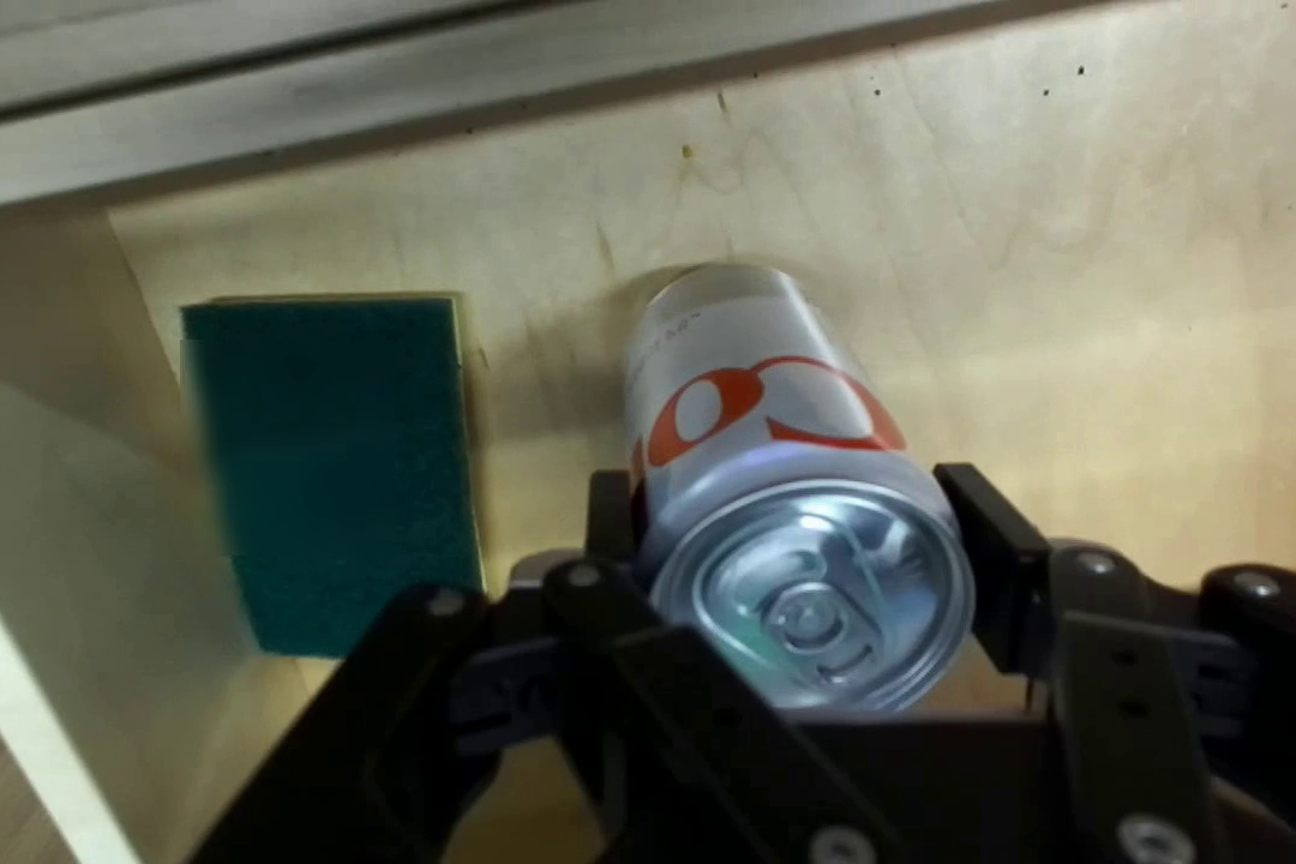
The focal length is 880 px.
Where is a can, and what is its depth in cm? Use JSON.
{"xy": [799, 550], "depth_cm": 14.2}
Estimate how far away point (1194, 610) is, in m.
0.123
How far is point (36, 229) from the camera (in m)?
0.211
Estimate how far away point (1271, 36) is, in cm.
21.8
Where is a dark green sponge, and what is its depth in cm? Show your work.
Location: (324, 376)
Edge pixels: (217, 485), (467, 460)
Span in pixels = sqrt((467 - 217)**2 + (485 - 460)**2) = 251 px
True span ~ 7.4 cm
Depth = focal length * true span / span in pixels = 880 * 7.4 / 251 = 25.9 cm
